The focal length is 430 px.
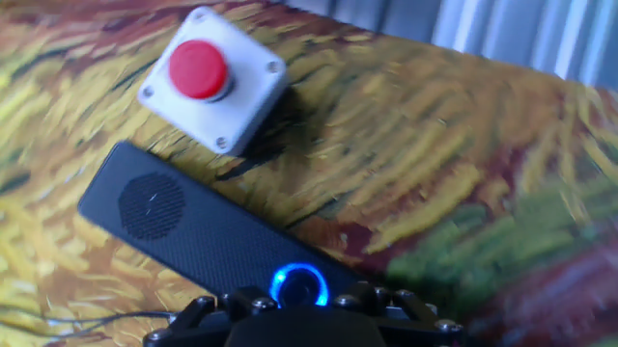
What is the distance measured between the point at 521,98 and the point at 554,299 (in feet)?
0.492

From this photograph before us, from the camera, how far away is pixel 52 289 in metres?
0.346

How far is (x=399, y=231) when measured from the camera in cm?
33.1

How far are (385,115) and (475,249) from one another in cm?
12.1

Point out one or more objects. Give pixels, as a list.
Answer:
- blue-lit knob (298,285)

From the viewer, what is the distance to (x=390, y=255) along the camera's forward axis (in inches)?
13.02

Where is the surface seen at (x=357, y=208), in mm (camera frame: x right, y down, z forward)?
(35, 30, 333)

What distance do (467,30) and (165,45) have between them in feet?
0.767

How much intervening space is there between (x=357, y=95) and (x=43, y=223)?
0.267m

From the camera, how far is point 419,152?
0.331 m

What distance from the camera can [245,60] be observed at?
272 mm

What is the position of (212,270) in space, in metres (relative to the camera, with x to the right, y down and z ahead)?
(-0.065, 0.066, 0.286)

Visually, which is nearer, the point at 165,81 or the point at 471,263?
the point at 165,81

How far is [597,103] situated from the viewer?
1.062ft

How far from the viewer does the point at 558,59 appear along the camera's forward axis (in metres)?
0.328

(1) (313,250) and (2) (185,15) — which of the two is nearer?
(1) (313,250)

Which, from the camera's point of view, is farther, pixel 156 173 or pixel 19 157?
pixel 19 157

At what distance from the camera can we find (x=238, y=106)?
0.273 m
